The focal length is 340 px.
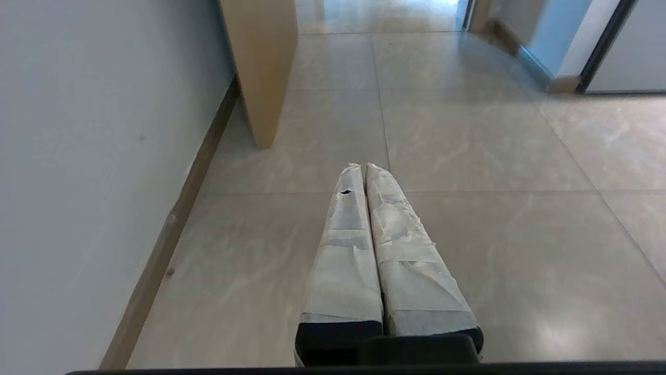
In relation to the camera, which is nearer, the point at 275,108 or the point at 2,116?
the point at 2,116

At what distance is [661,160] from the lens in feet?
3.580

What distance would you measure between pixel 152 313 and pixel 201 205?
33.4 cm

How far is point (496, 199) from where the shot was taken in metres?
0.992

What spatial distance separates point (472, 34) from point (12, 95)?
197.0 centimetres

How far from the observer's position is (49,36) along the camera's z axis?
526 mm

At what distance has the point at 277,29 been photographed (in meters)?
1.289

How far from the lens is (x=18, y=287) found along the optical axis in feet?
1.550

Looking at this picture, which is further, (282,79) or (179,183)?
(282,79)

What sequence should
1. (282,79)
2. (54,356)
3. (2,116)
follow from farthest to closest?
(282,79)
(54,356)
(2,116)

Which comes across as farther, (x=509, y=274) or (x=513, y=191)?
(x=513, y=191)

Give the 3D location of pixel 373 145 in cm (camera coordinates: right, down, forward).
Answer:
(14.2, -16.6, 118.6)

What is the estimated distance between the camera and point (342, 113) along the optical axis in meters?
1.333

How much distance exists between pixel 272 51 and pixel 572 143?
3.646 ft

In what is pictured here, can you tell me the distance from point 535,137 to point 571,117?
216 mm

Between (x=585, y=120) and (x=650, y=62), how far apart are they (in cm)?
32.3

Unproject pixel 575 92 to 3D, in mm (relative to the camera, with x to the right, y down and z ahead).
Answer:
(1005, -413, 1387)

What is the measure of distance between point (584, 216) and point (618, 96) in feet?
2.532

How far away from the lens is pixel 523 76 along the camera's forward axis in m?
1.500

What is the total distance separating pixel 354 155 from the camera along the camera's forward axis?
1144 mm

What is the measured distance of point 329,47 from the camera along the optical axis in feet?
5.797

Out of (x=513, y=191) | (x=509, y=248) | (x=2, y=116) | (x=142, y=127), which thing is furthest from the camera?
(x=513, y=191)

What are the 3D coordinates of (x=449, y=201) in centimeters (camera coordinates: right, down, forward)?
(34.2, 2.8, 99.3)
